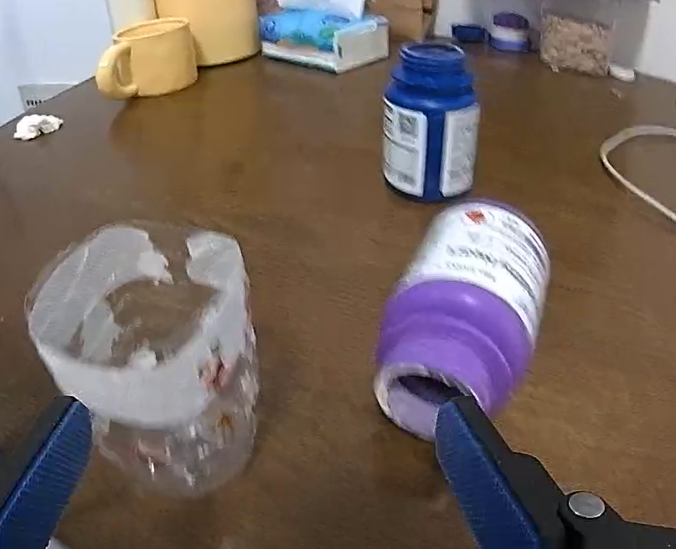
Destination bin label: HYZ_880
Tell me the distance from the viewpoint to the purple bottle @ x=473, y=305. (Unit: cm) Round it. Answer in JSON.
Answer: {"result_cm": 18}
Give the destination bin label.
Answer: HYZ_880
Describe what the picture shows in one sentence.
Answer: Two gripper fingers reach over a brown table with a clear cup, a tilted purple and white bottle, a blue bottle, a yellow mug and other household items.
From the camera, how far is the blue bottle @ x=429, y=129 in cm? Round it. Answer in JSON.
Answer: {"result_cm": 31}
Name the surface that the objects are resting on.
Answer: A brown wooden table
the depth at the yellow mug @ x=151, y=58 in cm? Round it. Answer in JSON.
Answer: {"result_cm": 52}
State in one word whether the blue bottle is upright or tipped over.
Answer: Upright
